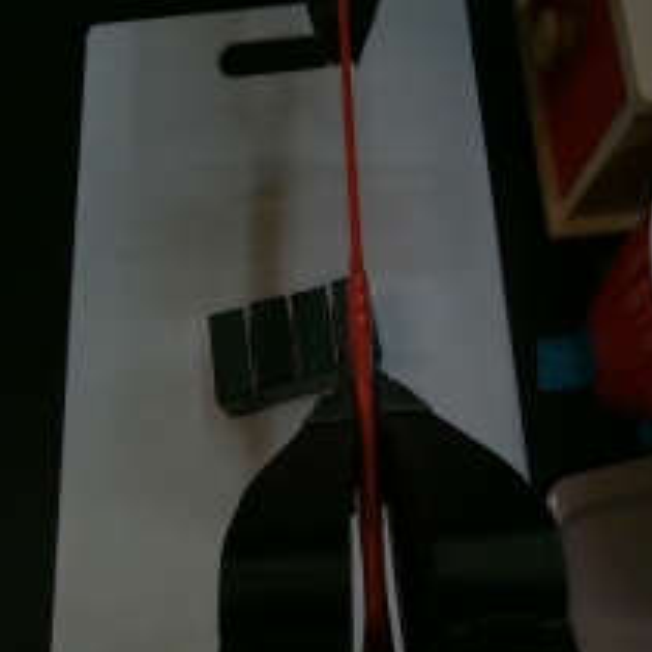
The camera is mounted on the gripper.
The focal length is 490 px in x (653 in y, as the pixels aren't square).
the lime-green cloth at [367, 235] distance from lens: no lime-green cloth in view
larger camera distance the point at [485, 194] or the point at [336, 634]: the point at [485, 194]
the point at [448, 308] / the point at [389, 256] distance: 4.5cm
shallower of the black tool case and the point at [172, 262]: no black tool case visible
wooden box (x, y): [650, 57]
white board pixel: [163, 231]
